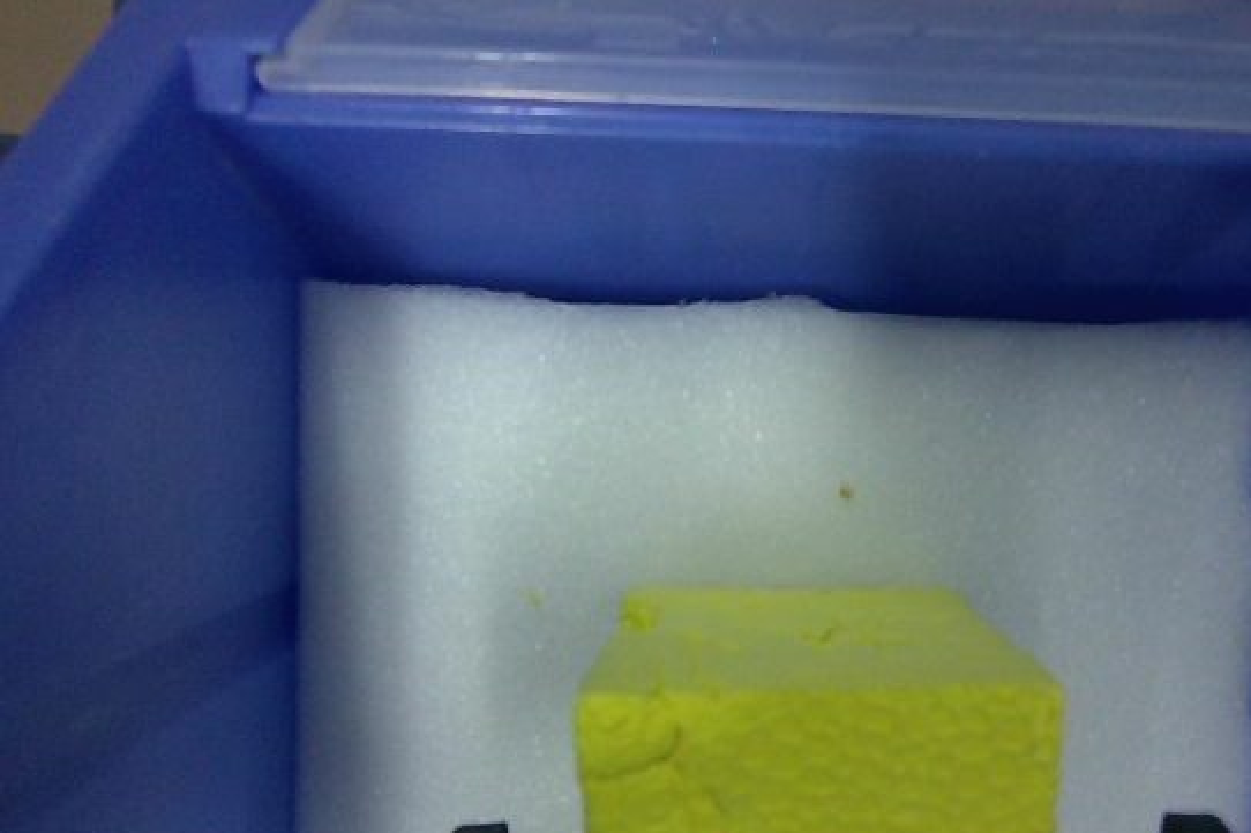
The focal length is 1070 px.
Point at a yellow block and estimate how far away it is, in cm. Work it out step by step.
Pixel: (820, 797)
Edge pixels: (585, 801), (1055, 801)
Size in the image = 1055 - 585 = 470 px
True size ~ 5.6 cm
Distance from the camera = focal length * true size / size in the image = 1070 * 5.6 / 470 = 12.7 cm
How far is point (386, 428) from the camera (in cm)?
18.3
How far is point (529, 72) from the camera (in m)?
0.147
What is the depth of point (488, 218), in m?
0.167
